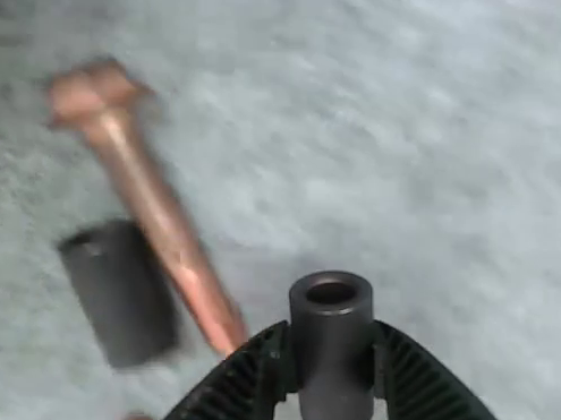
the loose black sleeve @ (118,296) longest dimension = 3.7 centimetres
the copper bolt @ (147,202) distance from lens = 11.7 centimetres
